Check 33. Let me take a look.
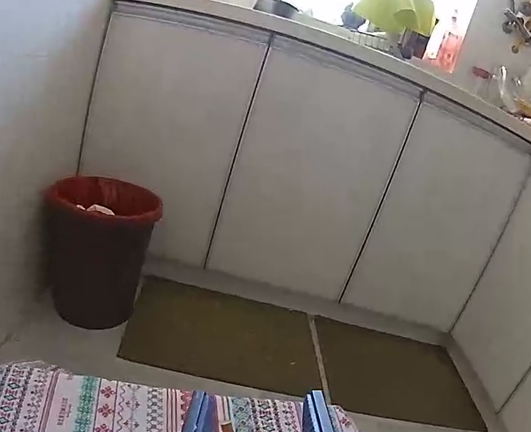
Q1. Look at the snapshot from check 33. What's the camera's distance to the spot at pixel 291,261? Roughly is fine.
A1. Around 1200 mm.

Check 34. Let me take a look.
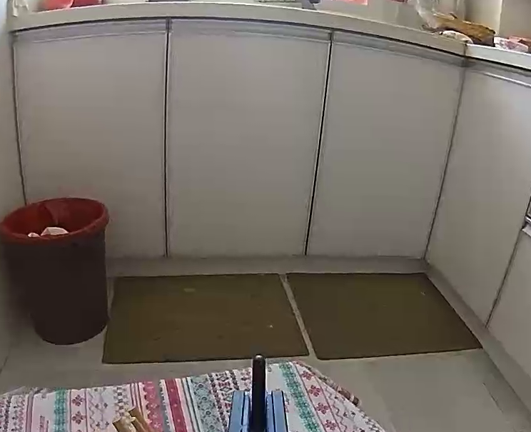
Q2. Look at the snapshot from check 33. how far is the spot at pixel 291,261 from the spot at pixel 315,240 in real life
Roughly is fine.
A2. Best guess: 91 mm.

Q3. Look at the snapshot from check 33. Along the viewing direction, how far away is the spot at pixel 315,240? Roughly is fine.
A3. Depth: 1175 mm.

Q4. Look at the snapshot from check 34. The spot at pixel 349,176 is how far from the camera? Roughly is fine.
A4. 1202 mm from the camera.

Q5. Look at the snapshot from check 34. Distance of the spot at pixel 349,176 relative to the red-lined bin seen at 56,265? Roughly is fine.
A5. The distance is about 785 mm.

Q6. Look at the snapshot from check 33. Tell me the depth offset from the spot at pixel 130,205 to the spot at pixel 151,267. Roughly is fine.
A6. My estimate is 163 mm.

